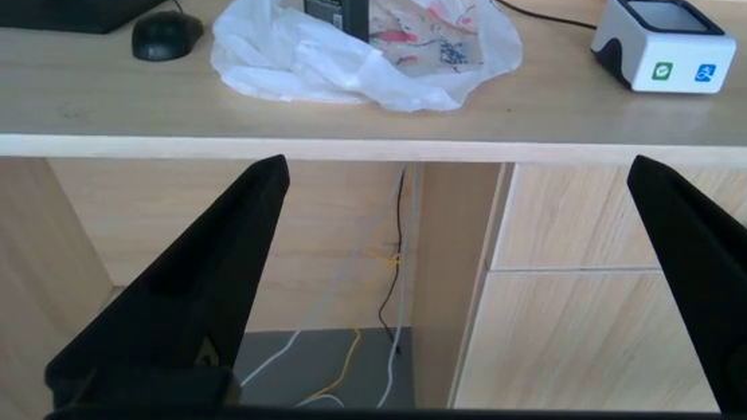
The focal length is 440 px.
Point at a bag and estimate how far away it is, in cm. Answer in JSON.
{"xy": [446, 43], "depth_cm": 49.5}
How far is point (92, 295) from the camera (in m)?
1.01
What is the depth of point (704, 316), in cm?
9.6
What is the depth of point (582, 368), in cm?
57.6
